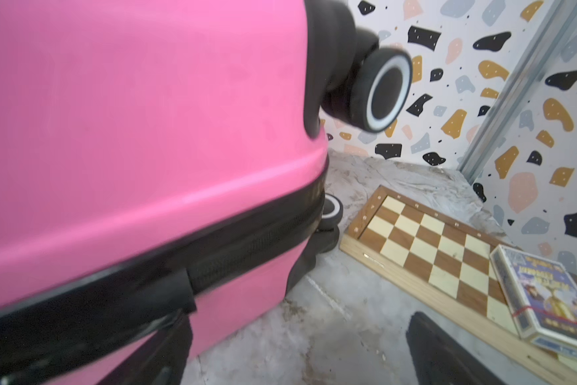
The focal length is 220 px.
The in-plane displacement between the gripper axis and the suitcase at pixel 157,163 amounts to 5.1 cm left and 6.3 cm up.
I need to move sideways to line up with the black wheel at pixel 332,210, and the move is 3.4 cm right.
